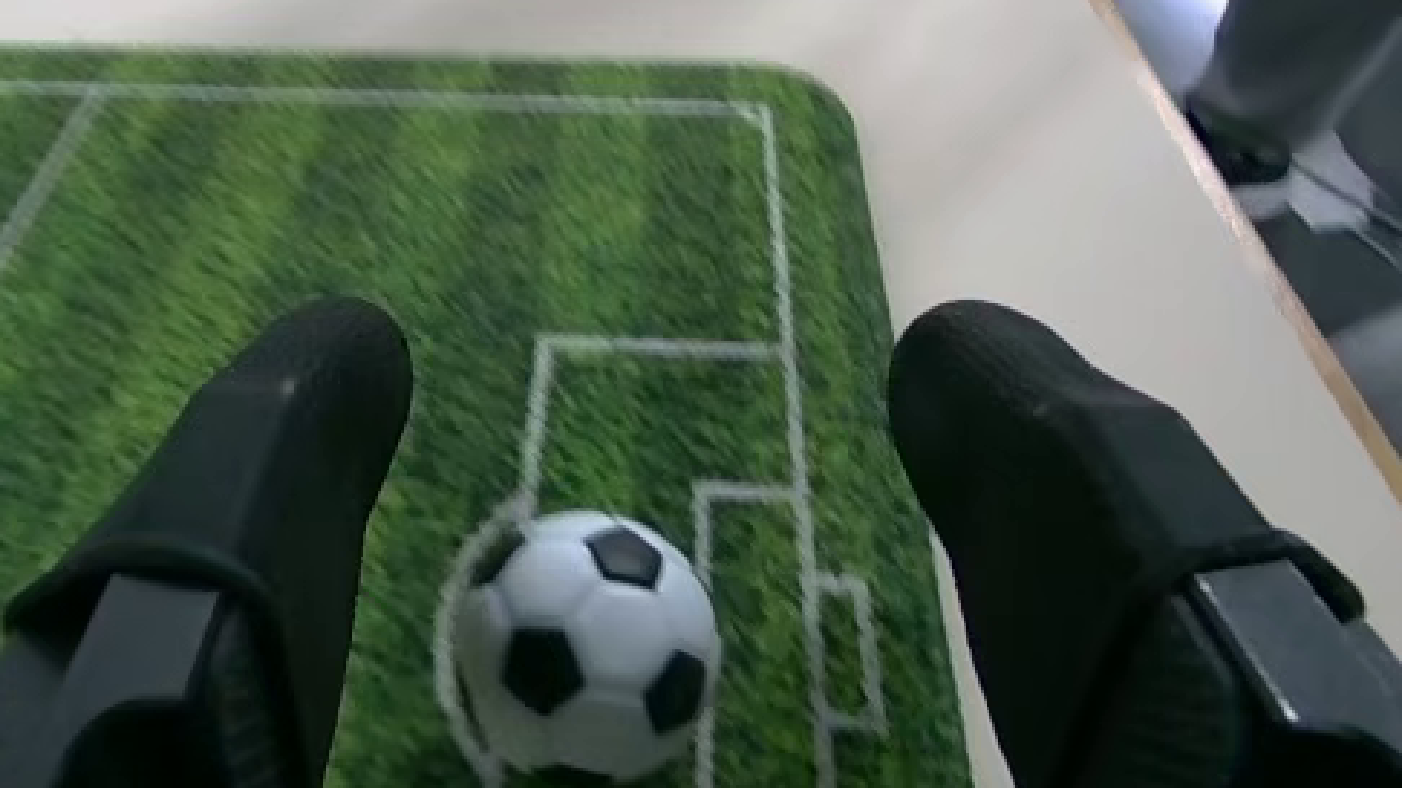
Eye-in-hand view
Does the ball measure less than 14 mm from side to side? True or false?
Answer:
false
